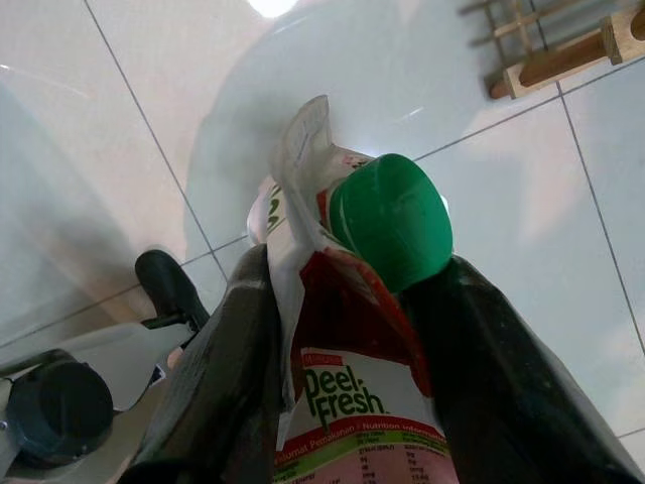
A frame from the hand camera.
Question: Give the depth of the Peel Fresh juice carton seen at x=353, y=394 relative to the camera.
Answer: approximately 91 mm

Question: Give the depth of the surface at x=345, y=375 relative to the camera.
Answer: approximately 90 mm

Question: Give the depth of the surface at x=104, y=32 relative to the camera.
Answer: approximately 587 mm

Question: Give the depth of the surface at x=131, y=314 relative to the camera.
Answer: approximately 682 mm

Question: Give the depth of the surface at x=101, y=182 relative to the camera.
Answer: approximately 634 mm

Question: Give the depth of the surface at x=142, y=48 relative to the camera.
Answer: approximately 589 mm

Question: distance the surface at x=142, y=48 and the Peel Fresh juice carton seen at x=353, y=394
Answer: approximately 646 mm

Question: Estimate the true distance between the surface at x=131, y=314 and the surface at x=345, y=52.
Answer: approximately 541 mm

